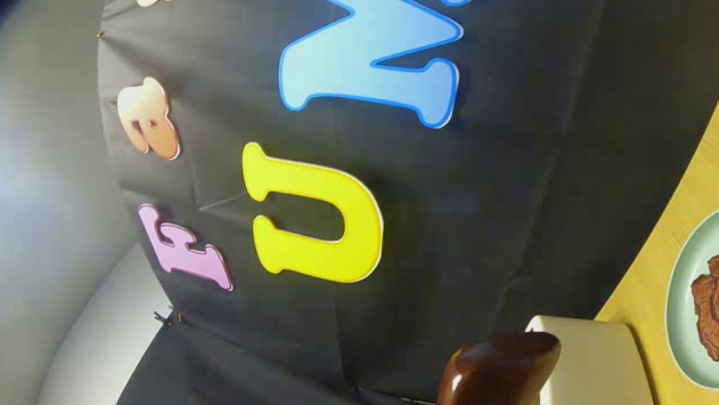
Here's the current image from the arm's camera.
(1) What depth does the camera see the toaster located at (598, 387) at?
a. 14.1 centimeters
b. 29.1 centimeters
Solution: b
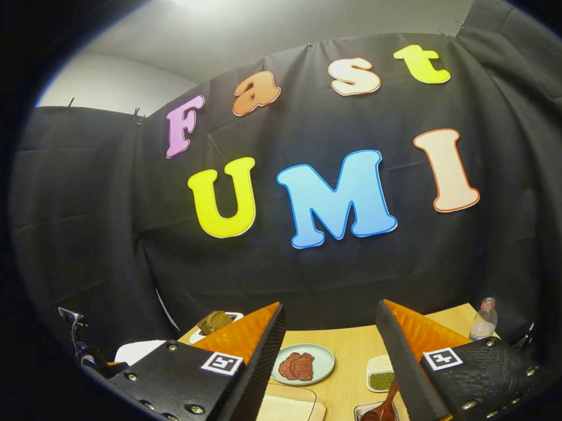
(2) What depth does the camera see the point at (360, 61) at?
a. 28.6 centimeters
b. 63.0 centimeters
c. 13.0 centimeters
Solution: b
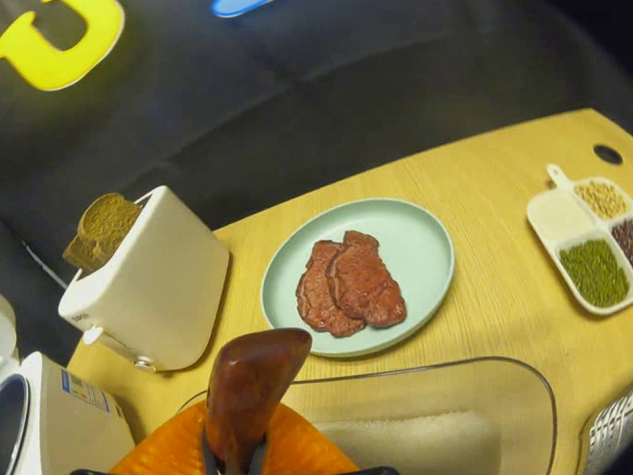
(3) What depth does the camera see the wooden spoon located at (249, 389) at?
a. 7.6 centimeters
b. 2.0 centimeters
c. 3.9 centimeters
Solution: a
